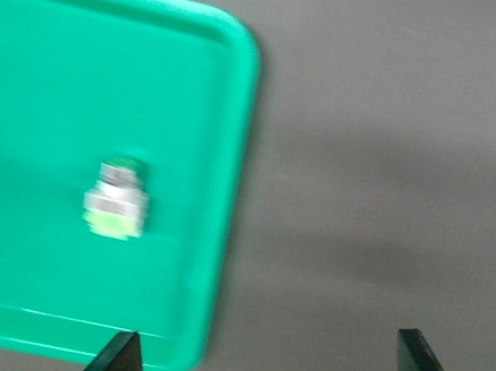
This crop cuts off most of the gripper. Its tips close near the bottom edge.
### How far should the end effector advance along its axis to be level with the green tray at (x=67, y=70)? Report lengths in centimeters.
about 18.9cm

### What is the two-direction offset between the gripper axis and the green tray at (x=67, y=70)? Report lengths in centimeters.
left: 17.1cm, then up: 14.2cm

